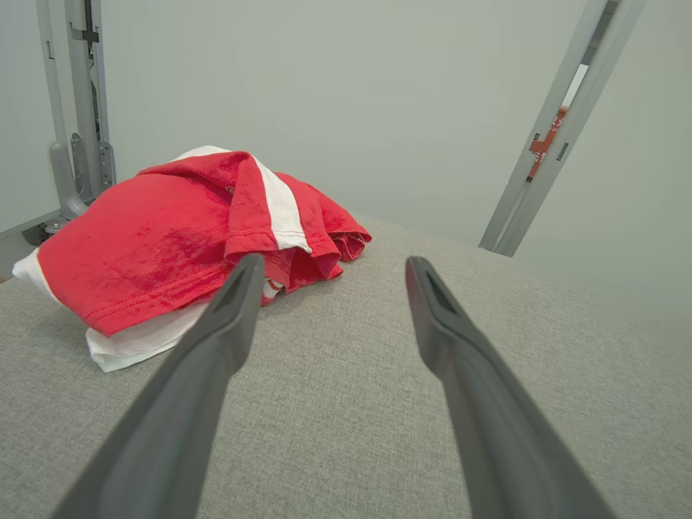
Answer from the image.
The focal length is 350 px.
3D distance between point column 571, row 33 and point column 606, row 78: 100 millimeters
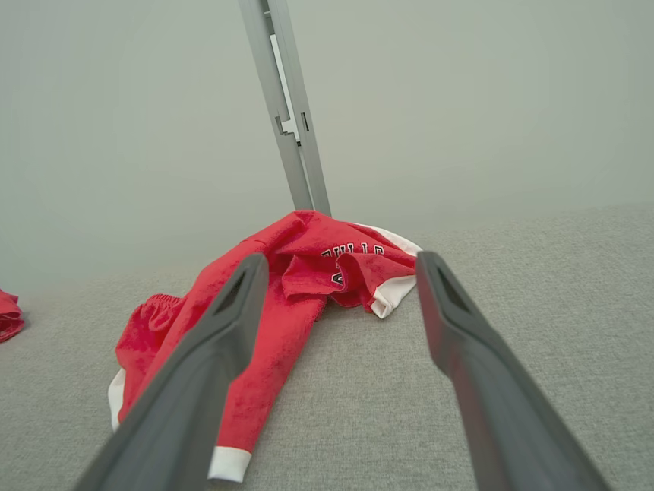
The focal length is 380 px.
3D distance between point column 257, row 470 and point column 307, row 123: 607 millimeters
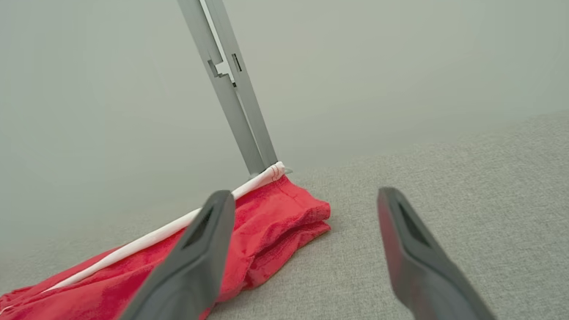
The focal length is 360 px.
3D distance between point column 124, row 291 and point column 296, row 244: 143 millimeters
